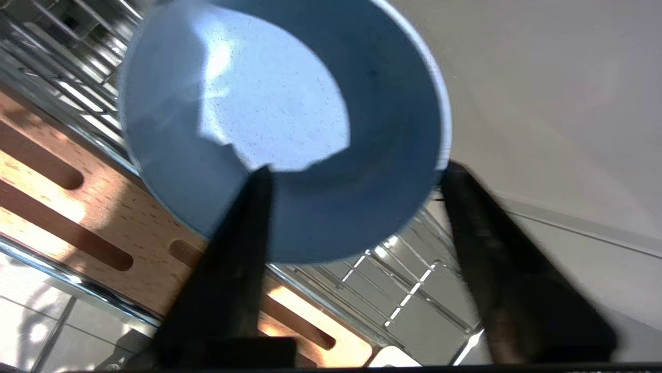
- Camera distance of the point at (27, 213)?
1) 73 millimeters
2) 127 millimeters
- 2)
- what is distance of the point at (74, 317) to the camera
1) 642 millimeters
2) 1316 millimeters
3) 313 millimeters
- 1)
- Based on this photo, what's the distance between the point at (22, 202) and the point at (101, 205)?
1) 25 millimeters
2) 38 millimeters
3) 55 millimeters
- 1)
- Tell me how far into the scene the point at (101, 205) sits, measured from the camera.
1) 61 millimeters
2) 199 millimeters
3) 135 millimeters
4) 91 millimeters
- 3)
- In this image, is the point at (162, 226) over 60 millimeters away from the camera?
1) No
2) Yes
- 2)
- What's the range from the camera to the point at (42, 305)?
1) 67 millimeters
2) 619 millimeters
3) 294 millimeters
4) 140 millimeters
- 2)
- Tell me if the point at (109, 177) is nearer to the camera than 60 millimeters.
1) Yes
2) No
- 2)
